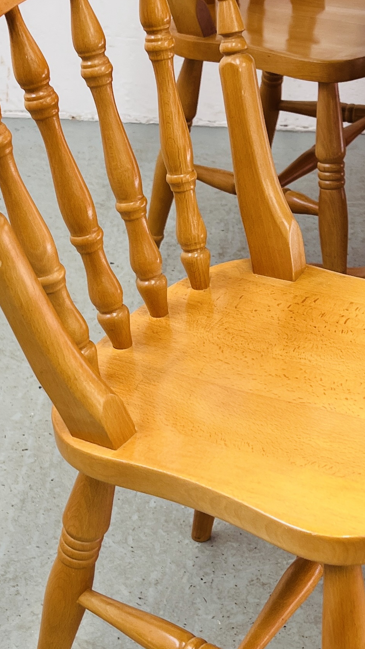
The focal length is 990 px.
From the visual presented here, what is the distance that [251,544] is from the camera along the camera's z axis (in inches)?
60.7

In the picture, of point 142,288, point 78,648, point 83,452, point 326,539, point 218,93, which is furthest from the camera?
point 218,93

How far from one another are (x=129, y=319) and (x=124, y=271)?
1079 millimetres

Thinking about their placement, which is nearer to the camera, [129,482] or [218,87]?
[129,482]

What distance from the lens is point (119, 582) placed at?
1475mm

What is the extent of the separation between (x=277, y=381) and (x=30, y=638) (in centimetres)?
64

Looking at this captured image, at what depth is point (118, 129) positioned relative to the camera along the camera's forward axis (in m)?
1.06

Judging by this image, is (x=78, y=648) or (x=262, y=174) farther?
(x=78, y=648)

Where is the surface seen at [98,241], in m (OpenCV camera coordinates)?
(-0.09, -0.08, 1.05)

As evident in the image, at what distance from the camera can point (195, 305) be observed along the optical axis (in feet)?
3.88

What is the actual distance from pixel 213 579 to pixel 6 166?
82cm

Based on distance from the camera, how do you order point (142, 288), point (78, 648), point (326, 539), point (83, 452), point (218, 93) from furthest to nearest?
point (218, 93), point (78, 648), point (142, 288), point (83, 452), point (326, 539)

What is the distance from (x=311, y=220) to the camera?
2410 mm

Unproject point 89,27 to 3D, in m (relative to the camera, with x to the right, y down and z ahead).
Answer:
(-0.09, -0.29, 1.00)

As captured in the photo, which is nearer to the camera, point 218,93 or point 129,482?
point 129,482

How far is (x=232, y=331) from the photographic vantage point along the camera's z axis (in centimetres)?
112

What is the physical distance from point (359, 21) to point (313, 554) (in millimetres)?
1171

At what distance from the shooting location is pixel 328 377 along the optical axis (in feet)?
3.35

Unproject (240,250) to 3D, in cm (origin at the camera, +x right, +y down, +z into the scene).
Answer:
(13, -16, 223)

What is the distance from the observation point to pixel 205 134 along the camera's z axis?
2831 millimetres

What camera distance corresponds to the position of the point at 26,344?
921 mm

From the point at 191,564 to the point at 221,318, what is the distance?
0.52 metres

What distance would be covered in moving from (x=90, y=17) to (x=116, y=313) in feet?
0.99
